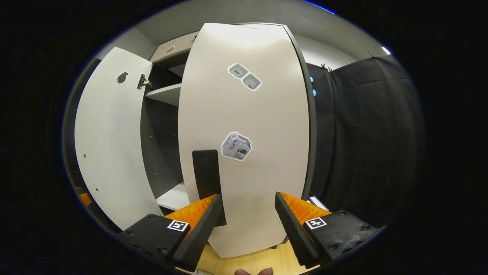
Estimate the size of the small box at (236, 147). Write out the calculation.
Physical size ≈ 5.8 cm
Edges: (224, 140), (248, 154)
Size in the image = √((248 − 224)² + (154 − 140)²) = 28 px
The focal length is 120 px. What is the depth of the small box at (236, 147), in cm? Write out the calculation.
Depth = focal length × physical size ÷ size in the image = 120 × 5.8 ÷ 28 = 24.9 cm
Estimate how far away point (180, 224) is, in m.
0.063
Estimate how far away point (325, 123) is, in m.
0.894
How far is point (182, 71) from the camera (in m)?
0.427
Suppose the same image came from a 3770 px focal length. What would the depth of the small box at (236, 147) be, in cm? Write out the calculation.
Depth = focal length × physical size ÷ size in the image = 3770 × 5.8 ÷ 28 = 780.9 cm
